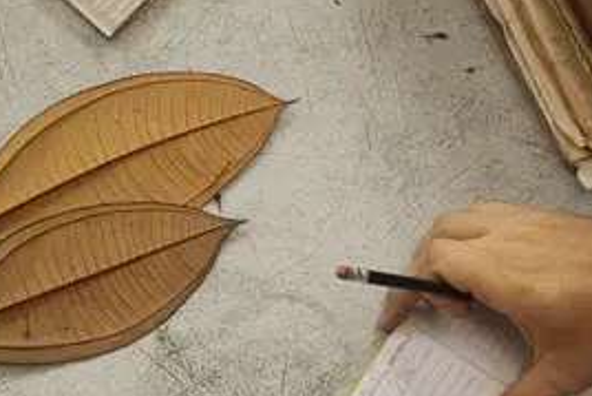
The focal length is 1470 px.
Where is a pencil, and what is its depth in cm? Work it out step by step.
Location: (403, 282)
Edge pixels: (339, 271), (473, 295)
Size in pixels = sqrt((473 - 339)**2 + (295 - 271)**2) = 136 px
True size ~ 8.2 cm
Distance = focal length * true size / size in pixels = 1470 * 8.2 / 136 = 88.6 cm
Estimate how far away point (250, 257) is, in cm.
93.1
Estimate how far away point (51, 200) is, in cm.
93.5
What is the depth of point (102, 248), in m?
0.920
